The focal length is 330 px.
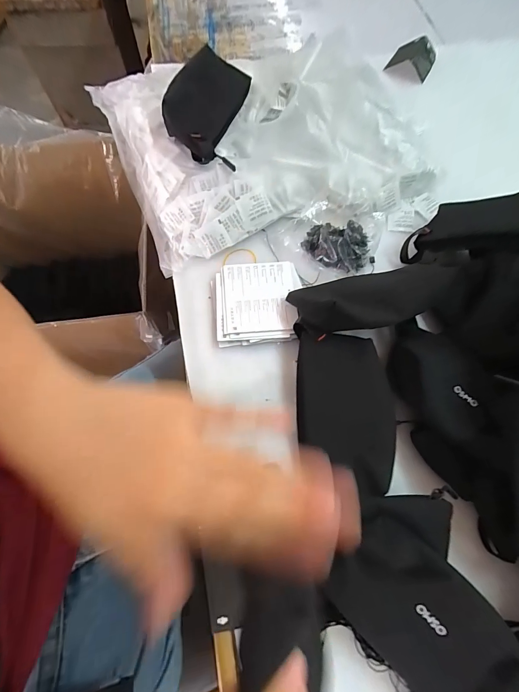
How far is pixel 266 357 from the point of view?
413 mm

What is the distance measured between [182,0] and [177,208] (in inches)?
31.64

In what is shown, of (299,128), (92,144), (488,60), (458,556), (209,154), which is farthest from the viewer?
(92,144)

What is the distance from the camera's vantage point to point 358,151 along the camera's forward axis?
1.579 ft

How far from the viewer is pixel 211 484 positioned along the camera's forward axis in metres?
0.164

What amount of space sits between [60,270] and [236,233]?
78.5cm

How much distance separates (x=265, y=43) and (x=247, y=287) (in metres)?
0.688

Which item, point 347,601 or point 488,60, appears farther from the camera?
point 488,60

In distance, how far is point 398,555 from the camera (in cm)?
28.2

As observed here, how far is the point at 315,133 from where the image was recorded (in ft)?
1.554

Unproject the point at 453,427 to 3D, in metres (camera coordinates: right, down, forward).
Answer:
(0.198, 0.083, 0.337)

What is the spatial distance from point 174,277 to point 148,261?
264mm

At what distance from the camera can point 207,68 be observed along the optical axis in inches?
19.89

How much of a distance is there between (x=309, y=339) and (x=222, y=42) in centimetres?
73.9

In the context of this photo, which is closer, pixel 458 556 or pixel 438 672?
pixel 438 672

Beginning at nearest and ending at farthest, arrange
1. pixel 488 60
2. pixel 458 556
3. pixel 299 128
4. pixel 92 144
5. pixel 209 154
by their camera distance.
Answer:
pixel 458 556, pixel 209 154, pixel 299 128, pixel 488 60, pixel 92 144

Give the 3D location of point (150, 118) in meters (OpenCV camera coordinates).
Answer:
(-0.161, -0.338, 0.490)

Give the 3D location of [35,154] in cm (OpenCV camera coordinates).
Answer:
(-53.4, -45.6, 78.5)

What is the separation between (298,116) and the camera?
18.83 inches

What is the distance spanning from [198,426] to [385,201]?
47.1cm

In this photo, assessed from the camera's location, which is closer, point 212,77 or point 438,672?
point 438,672

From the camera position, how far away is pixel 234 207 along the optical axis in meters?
0.446

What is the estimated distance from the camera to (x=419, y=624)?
280mm
